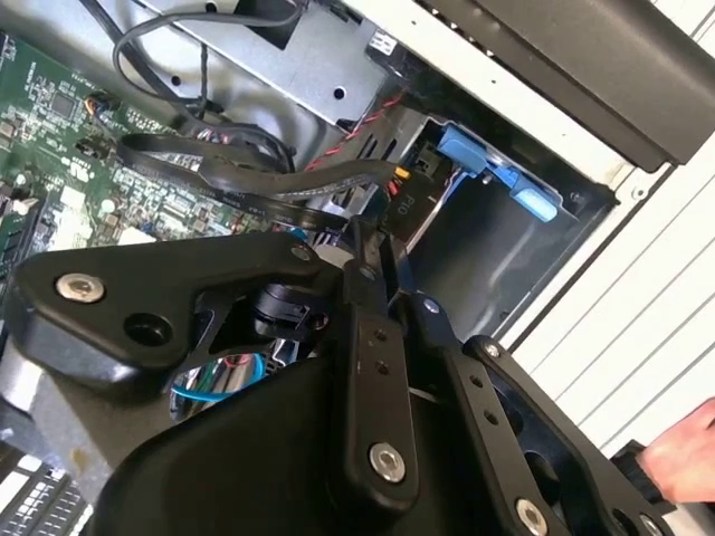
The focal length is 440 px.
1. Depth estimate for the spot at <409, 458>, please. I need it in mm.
68 mm.
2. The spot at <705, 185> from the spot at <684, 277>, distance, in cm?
7.2 cm.
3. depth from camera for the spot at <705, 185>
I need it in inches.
12.2 in.
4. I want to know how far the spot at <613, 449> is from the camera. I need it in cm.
41.5 cm.
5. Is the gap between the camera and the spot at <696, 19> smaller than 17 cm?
No.
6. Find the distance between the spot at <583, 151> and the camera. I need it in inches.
5.4 in.
